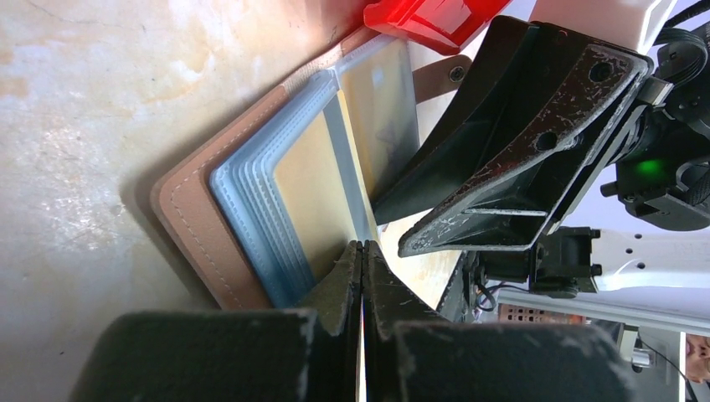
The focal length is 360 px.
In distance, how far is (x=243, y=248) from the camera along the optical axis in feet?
0.34

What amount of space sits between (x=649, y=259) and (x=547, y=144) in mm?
352

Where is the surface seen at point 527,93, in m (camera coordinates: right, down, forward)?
(0.082, -0.053, 0.177)

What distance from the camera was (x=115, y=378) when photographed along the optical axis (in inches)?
1.15

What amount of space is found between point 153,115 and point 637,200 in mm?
290

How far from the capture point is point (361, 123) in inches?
6.47

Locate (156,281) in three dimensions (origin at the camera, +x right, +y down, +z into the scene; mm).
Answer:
(-50, 20, 87)

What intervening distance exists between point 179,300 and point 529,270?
1.570 ft

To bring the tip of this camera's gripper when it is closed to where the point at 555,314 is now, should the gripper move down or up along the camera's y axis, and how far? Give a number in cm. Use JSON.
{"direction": "down", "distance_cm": 24.5}

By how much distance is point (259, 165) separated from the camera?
0.10 meters

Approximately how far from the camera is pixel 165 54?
0.283 ft

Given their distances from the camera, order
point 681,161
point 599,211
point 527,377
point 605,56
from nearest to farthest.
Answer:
1. point 527,377
2. point 605,56
3. point 681,161
4. point 599,211

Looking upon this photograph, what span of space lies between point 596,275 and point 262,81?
45.0cm

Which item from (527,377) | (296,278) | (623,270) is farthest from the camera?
(623,270)

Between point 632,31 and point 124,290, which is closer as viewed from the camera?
point 124,290

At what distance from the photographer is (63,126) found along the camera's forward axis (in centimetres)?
6.8

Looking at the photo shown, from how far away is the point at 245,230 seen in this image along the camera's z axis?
10.0 cm

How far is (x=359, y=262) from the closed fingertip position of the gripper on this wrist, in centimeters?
3.2

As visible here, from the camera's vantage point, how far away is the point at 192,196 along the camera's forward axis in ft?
0.28

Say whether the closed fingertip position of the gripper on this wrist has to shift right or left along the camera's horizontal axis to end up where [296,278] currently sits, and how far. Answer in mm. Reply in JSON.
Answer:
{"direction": "left", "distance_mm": 21}

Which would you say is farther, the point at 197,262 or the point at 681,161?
the point at 681,161

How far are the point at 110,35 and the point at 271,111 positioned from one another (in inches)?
1.83

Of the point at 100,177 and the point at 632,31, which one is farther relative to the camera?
the point at 632,31

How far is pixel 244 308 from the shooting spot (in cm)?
10.7

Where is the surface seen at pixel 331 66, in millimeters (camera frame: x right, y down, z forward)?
(-12, -53, 144)

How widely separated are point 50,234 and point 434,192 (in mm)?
165

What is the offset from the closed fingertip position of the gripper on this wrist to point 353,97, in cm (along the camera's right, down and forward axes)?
(-0.3, -6.4, 0.7)
